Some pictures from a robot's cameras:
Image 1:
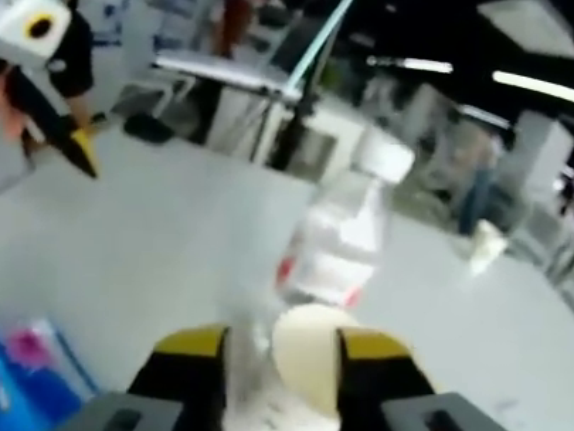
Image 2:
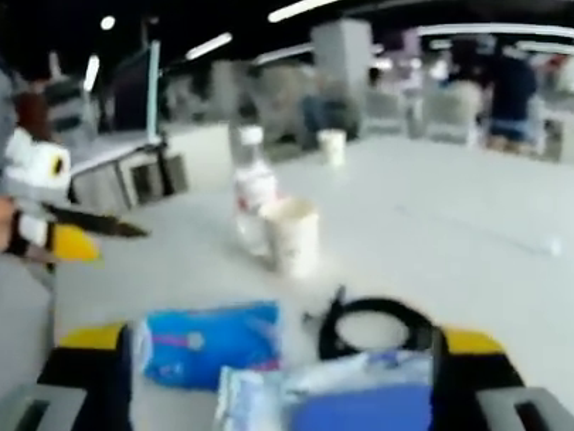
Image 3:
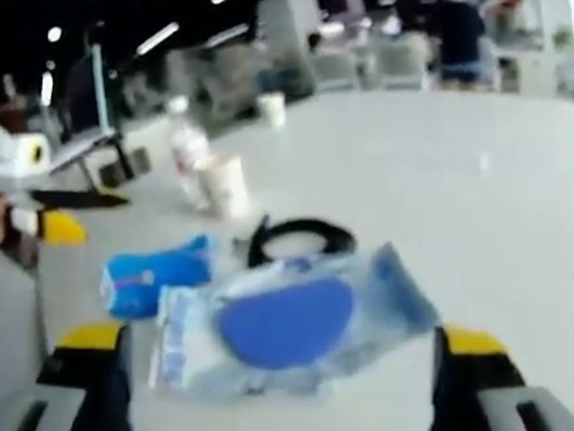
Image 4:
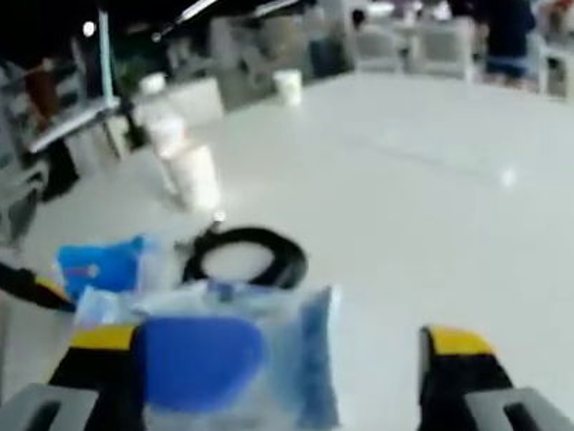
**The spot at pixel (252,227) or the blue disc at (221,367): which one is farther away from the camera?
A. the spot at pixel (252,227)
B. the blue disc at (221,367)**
A

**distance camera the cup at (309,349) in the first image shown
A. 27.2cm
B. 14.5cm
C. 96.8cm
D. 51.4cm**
B

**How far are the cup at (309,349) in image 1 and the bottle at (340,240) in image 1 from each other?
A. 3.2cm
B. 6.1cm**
B

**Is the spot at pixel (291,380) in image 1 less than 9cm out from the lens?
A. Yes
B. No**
B

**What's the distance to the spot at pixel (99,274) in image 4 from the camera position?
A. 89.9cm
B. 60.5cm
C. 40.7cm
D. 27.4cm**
D

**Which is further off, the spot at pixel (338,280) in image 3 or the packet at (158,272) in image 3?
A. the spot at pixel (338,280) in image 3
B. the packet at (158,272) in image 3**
B

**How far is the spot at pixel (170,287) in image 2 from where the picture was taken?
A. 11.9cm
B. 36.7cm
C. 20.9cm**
B

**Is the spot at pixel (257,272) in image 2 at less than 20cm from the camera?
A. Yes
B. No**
B

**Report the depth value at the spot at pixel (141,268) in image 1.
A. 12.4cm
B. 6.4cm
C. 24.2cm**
C

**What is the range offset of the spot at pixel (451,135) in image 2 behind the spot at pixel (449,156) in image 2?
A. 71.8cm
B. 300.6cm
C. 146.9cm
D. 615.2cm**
C

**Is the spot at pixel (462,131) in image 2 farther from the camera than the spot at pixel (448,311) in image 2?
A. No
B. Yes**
B

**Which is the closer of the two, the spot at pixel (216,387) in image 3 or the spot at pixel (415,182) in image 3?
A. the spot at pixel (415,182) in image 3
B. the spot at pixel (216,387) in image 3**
B

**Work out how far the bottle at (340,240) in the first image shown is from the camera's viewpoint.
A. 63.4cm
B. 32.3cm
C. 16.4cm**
C

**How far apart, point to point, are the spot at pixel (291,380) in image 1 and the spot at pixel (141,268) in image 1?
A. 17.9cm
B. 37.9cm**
A

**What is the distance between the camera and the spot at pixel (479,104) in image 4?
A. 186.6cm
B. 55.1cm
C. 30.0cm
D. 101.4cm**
B

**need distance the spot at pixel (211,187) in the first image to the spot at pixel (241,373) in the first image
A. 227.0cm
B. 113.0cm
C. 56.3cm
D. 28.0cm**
D

